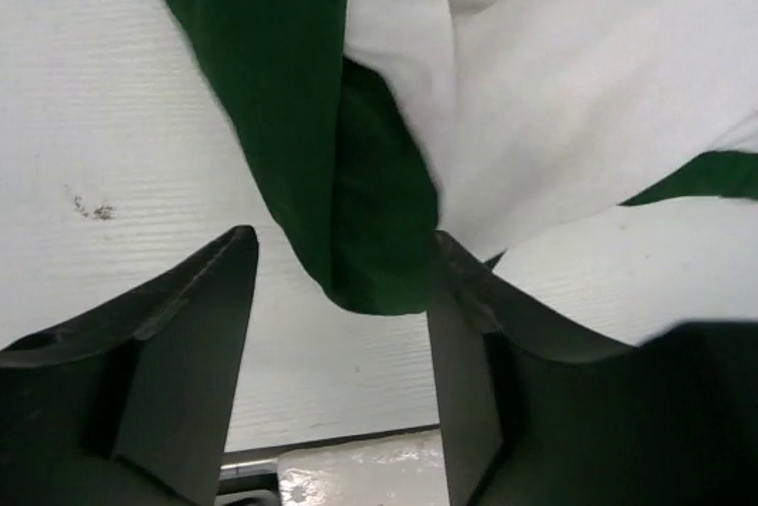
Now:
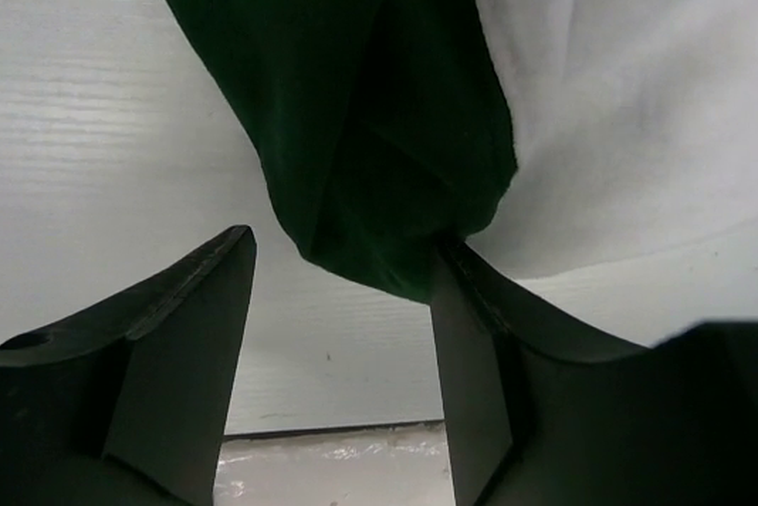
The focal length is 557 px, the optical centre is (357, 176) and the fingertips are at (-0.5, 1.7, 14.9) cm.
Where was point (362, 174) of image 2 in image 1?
[351, 218]
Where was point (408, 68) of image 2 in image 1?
[366, 146]
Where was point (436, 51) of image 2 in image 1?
[381, 133]
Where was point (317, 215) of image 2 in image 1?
[330, 261]
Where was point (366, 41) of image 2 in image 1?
[339, 133]
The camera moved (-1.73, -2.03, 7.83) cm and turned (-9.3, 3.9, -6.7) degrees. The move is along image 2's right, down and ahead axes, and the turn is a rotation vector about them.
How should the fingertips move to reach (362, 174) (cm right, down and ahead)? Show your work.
Same point in image 1: (351, 218)
Lens distortion: small
With the camera's turn undone = (351, 218) rotated by (9.3, -3.9, 6.7) degrees = (313, 124)
Disparity in y = 124 − 174 = -50 px
Pixels from centre = 124 − 176 = -52 px
Depth = (focal length × move down − pixels from centre × move ahead) ÷ disparity = (557 × (-2.03) − (-52) × 7.83) ÷ (-50) = (-1130.71 − (-407.16)) ÷ (-50) = -723.55 ÷ (-50) = 14.5 cm
Right of the camera = (x − centre x) × depth ÷ focal length = (362 − 357) × 14.5 ÷ 557 = 0.1 cm
Down from the camera = (y − centre y) × depth ÷ focal length = (174 − 176) × 14.5 ÷ 557 = -0.1 cm
From the fingertips = (right, down, depth) − fingertips = (0.1, -0.1, 14.5) − (-0.5, 1.7, 14.9) = (0.6, -1.8, -0.4) cm
Would closing now pinch that exact spot? maybe
